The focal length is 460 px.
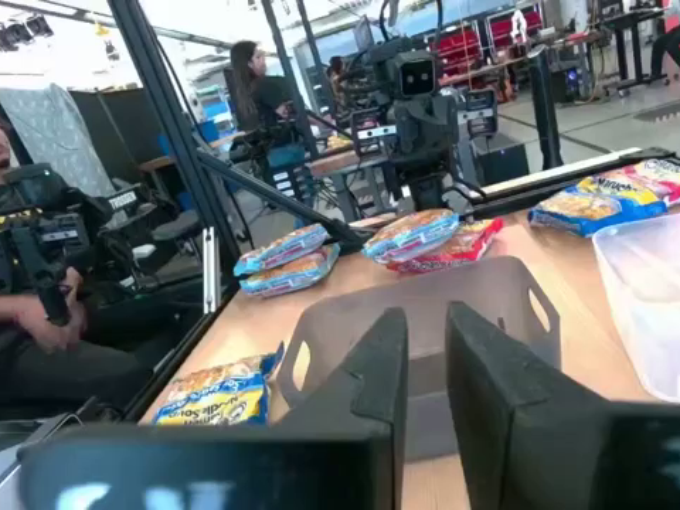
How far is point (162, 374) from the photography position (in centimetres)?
57.5

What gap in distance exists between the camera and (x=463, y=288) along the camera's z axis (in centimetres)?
40.1

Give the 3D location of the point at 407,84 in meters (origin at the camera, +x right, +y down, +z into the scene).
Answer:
(0.087, -0.218, 0.585)

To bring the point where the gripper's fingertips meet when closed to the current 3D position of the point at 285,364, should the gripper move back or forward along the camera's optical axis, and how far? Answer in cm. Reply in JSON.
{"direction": "forward", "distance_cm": 23.6}

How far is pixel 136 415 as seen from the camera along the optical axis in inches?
20.02

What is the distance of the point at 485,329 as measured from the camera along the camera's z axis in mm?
90

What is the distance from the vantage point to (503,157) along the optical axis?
249.1 cm

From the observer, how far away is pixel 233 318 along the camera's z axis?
0.679 metres

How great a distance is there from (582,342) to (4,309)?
1.486 meters

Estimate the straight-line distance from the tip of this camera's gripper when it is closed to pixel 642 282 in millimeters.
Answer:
417

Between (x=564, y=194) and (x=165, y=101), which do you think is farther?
(x=165, y=101)

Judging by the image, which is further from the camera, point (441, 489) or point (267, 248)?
point (267, 248)

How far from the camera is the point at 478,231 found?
0.611 metres

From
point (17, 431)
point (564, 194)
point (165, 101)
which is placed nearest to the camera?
point (564, 194)

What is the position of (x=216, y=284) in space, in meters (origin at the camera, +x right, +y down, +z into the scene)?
(-0.193, 0.046, 0.742)

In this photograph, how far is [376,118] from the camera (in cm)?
58.0

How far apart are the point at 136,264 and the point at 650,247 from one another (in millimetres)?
857

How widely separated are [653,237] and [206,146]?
0.651 meters

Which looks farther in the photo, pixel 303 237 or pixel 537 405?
pixel 303 237

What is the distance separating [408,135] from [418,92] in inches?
2.60

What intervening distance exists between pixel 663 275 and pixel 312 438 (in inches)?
19.56

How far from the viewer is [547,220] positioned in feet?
1.950

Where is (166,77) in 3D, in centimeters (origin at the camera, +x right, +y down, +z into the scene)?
(-26.7, -27.5, 73.1)

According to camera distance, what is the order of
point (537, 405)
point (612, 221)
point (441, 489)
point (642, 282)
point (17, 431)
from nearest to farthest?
point (537, 405) < point (441, 489) < point (642, 282) < point (612, 221) < point (17, 431)

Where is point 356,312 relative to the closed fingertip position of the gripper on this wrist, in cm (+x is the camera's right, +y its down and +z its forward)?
(-0.3, 3.3, 31.1)

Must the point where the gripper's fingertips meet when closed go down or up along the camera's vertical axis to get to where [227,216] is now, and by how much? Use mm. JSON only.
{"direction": "up", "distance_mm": 85}

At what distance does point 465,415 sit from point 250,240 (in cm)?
76.6
